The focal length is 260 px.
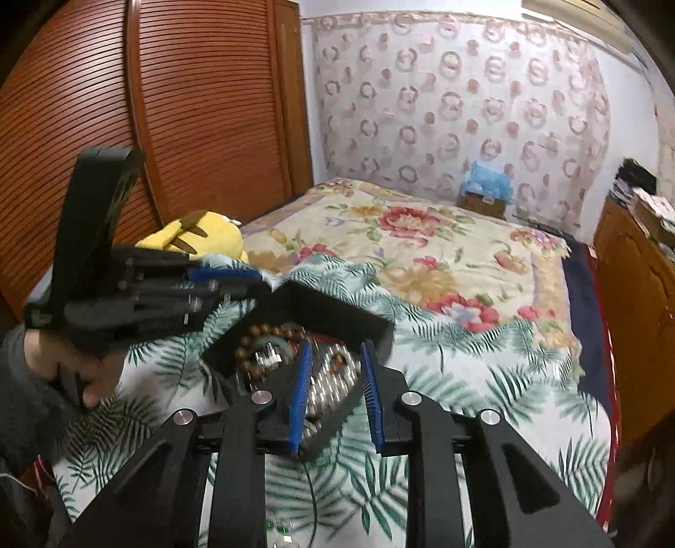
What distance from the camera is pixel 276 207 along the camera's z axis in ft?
4.091

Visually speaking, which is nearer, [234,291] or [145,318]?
[145,318]

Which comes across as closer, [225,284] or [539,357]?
[225,284]

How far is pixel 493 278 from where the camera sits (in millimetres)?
760

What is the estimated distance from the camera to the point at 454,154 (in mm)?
1598

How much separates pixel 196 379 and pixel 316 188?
128.7 cm

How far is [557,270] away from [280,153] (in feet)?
4.571

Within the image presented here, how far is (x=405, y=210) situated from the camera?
116.2 centimetres

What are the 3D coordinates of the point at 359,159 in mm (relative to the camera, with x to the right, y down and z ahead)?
(196, -1053, 2007)

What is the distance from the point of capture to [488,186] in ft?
4.944

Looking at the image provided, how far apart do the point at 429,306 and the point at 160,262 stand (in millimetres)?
647

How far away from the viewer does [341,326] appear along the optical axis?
0.258 meters

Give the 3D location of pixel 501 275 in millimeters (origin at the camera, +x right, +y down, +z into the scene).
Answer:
(569, -32, 768)

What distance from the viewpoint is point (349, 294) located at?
703 mm

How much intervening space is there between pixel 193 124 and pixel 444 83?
1620 mm

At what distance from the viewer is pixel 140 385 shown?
23.4cm

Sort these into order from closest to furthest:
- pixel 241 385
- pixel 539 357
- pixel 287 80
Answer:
pixel 241 385 → pixel 539 357 → pixel 287 80
